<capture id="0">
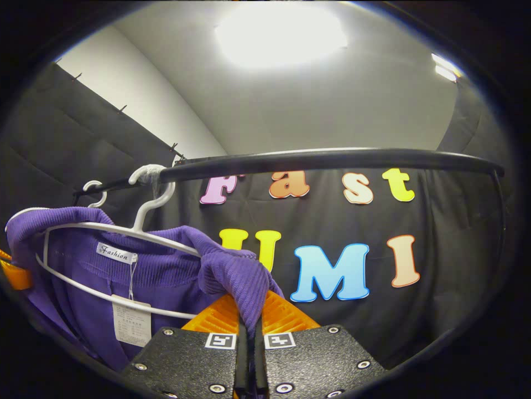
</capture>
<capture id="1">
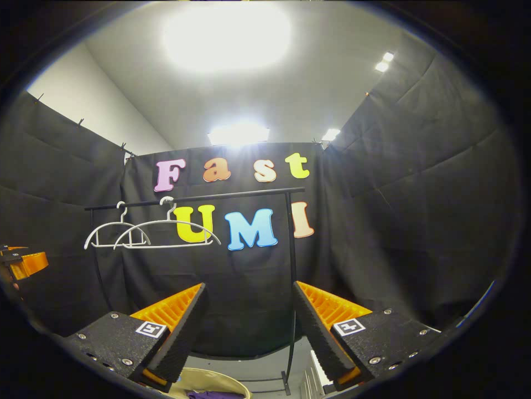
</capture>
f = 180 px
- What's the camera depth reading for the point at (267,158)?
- 1.485 meters.
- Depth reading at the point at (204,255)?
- 1.117 meters.
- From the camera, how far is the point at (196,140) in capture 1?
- 3.172 meters.
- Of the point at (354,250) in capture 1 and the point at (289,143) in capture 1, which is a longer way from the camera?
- The point at (289,143) in capture 1.
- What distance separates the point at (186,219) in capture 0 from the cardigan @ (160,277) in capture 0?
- 0.922 meters.
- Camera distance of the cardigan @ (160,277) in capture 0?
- 0.152 meters.
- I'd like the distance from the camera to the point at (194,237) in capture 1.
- 1.161 meters.
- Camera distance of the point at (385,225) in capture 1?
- 0.784 meters.
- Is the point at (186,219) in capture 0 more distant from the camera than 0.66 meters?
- Yes.
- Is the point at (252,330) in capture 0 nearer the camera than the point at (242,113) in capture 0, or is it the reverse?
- The point at (252,330) in capture 0.
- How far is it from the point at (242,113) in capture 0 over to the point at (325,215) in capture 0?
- 2.079 meters.
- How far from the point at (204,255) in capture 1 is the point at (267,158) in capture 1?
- 1.011 meters.
